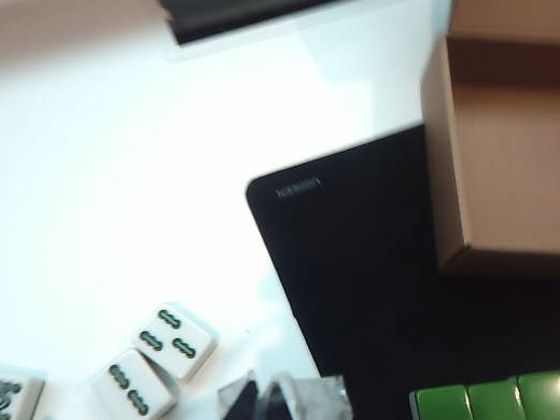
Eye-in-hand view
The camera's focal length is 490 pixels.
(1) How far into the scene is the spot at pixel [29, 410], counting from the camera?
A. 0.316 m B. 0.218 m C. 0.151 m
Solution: A
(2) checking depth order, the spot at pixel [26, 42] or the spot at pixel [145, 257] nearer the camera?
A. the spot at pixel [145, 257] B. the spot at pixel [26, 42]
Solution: A
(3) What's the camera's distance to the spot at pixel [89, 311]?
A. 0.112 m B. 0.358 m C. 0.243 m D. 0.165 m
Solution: B
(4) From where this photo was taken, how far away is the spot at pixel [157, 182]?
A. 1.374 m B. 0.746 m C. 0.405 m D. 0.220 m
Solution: C
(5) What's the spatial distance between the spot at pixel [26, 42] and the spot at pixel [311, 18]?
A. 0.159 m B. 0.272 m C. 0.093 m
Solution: B
